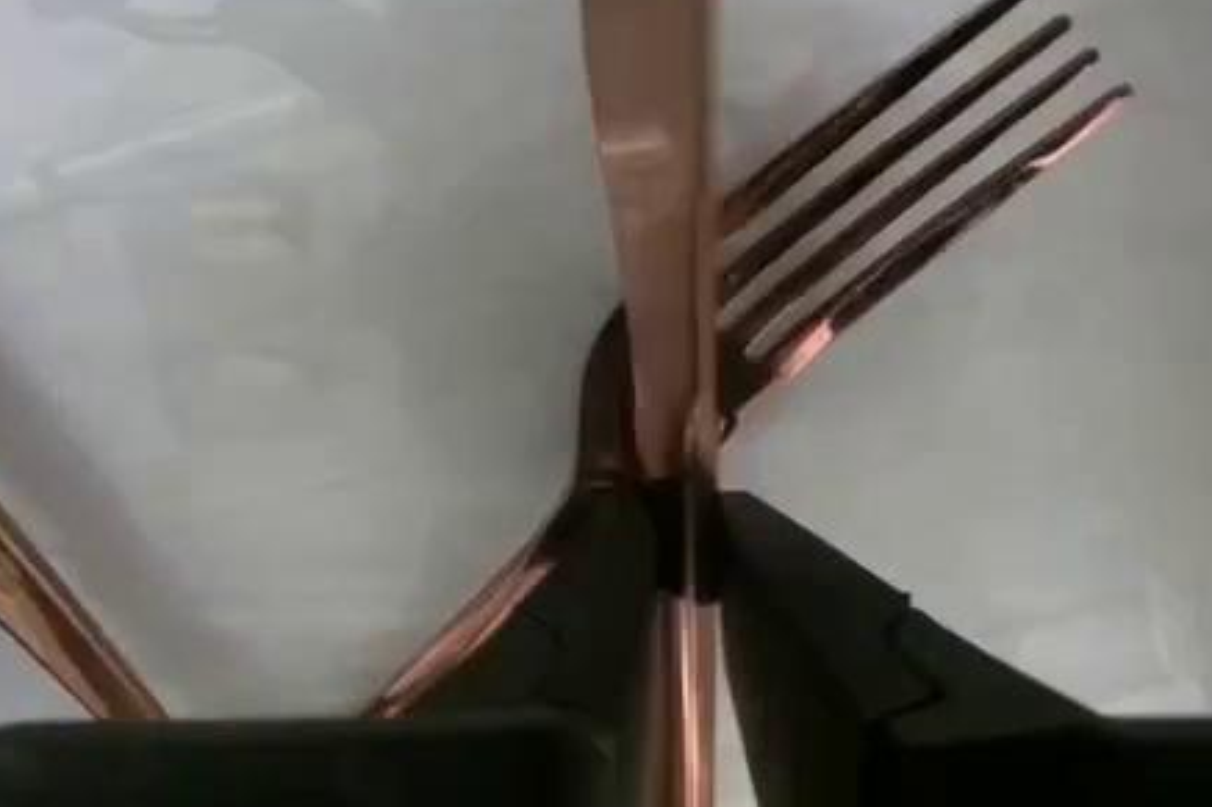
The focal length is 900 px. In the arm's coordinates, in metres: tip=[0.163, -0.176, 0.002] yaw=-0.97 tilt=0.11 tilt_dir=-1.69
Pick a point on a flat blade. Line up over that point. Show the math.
Flat blade: pixel (658, 417)
Where the gripper would land: (664, 481)
Error right in the image ≈ -0.003 m
Error up in the image ≈ 0.015 m
Image right, in the arm's axes = (cos(yaw), sin(yaw)) = (cos(-0.97), sin(-0.97)) = (0.565, -0.825)
Image up, in the arm's axes = (-sin(yaw), cos(yaw)) = (0.825, 0.565)
Move = error right * image right + error up * image up = -0.003 * (0.565, -0.825) + 0.015 * (0.825, 0.565) = (0.011, 0.011) m
New position = tip + move = (0.163, -0.176) + (0.011, 0.011) = (0.174, -0.165) m
Length of the move = sqrt(0.011^2 + 0.011^2) = 0.016 m
Lined up to begin with (within 0.02 m)? 0.016 < 0.02, so yes
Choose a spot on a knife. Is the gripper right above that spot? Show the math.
Knife: pixel (647, 206)
Where the gripper would land: (664, 481)
Error right in the image ≈ -0.003 m
Error up in the image ≈ 0.038 m
Image right, in the arm's axes = (cos(yaw), sin(yaw)) = (cos(-0.97), sin(-0.97)) = (0.565, -0.825)
Image up, in the arm's axes = (-sin(yaw), cos(yaw)) = (0.825, 0.565)
Move = error right * image right + error up * image up = -0.003 * (0.565, -0.825) + 0.038 * (0.825, 0.565) = (0.030, 0.024) m
New position = tip + move = (0.163, -0.176) + (0.030, 0.024) = (0.193, -0.152) m
Length of the move = sqrt(0.030^2 + 0.024^2) = 0.038 m
Lined up (within 0.02 m)? 0.038 >= 0.02, so no
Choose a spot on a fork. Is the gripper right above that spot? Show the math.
Fork: pixel (897, 153)
Where the gripper would land: (664, 481)
Error right in the image ≈ 0.027 m
Error up in the image ≈ 0.043 m
Image right, in the arm's axes = (cos(yaw), sin(yaw)) = (cos(-0.97), sin(-0.97)) = (0.565, -0.825)
Image up, in the arm's axes = (-sin(yaw), cos(yaw)) = (0.825, 0.565)
Move = error right * image right + error up * image up = 0.027 * (0.565, -0.825) + 0.043 * (0.825, 0.565) = (0.051, 0.002) m
New position = tip + move = (0.163, -0.176) + (0.051, 0.002) = (0.214, -0.174) m
Length of the move = sqrt(0.051^2 + 0.002^2) = 0.051 m
Lined up (within 0.02 m)? 0.051 >= 0.02, so no
